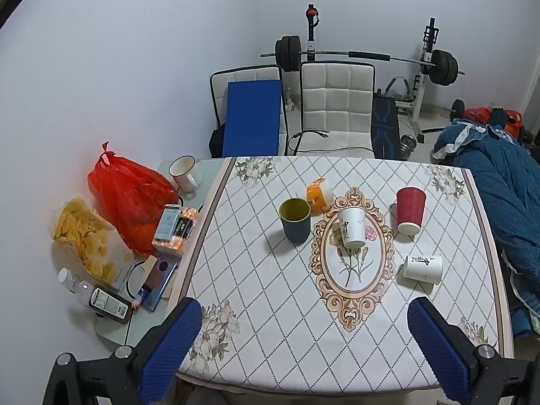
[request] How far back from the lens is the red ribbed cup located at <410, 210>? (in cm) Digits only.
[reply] 60.5
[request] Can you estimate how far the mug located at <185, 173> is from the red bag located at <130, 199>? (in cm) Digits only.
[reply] 19.4
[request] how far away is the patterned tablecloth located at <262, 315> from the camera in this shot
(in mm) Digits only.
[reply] 543
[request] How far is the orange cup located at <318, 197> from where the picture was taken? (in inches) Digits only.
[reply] 25.4
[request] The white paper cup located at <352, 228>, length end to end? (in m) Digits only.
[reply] 0.104
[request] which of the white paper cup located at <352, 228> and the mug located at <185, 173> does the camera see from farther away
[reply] mug
